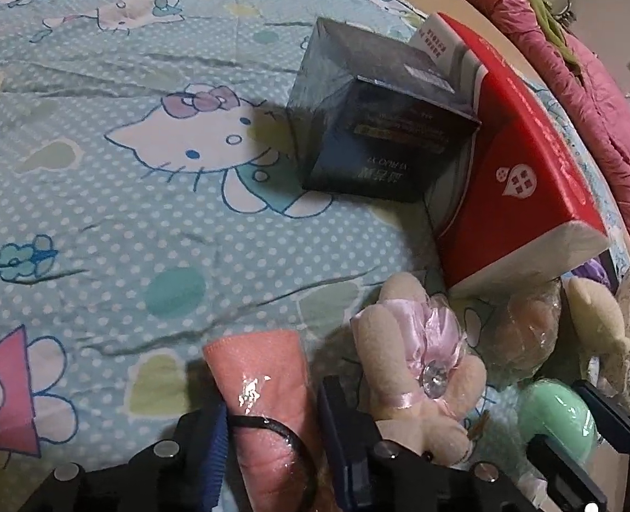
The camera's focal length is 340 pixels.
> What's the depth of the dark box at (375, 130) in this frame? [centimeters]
14.5 centimeters.
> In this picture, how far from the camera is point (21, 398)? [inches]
3.0 inches.
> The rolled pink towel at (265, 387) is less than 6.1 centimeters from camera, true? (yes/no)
No.
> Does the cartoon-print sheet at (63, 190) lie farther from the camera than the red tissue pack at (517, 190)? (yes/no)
No.
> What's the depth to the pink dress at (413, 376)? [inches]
4.5 inches.
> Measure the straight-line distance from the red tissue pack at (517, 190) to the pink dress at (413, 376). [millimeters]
98 millimeters.
